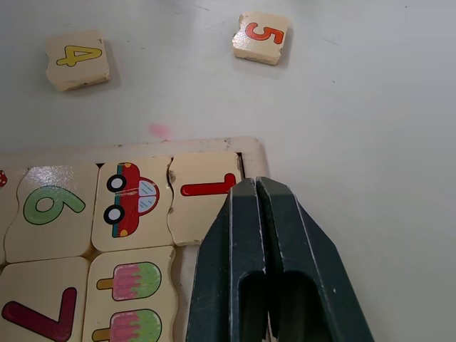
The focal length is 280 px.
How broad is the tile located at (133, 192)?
28 mm
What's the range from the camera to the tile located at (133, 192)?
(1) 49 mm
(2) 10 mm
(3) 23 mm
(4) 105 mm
(4)
